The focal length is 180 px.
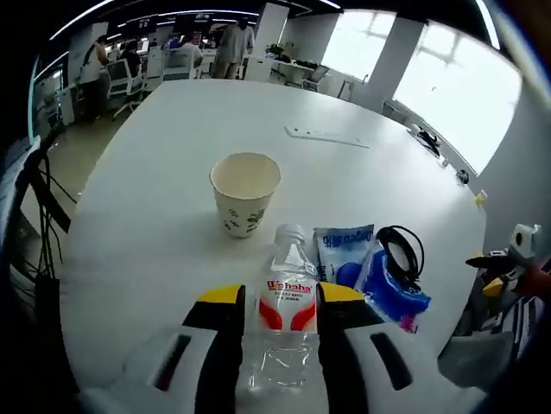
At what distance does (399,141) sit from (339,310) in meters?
0.98

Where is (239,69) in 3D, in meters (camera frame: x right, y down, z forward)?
(-0.564, -2.076, 2.152)

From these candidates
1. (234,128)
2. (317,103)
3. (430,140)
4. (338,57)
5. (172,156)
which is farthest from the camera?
(338,57)

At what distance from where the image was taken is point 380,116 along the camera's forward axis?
40.91 inches

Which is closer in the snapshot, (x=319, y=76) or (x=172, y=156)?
(x=172, y=156)

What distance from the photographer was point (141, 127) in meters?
0.33

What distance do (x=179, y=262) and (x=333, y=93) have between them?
3935 millimetres

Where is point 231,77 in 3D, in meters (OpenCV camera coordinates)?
(-0.659, -1.863, 2.091)

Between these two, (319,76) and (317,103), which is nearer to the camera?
(317,103)

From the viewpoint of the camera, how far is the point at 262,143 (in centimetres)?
36.3

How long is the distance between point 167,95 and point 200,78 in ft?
7.75

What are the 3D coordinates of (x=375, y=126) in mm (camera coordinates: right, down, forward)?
(497, -403, 750)

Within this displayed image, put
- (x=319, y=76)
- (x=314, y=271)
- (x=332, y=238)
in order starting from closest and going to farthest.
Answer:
(x=314, y=271)
(x=332, y=238)
(x=319, y=76)

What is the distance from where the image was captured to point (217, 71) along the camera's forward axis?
1937mm

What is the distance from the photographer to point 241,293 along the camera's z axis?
98 millimetres

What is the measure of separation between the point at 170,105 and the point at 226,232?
481 mm

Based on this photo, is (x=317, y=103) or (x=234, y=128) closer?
(x=234, y=128)

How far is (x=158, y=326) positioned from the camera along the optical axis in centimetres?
12.5

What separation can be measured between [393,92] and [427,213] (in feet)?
9.26

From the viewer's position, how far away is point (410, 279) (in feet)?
0.63

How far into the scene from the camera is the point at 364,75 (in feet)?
7.71

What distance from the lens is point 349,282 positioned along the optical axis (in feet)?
0.63

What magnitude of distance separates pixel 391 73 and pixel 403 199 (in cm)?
300.7
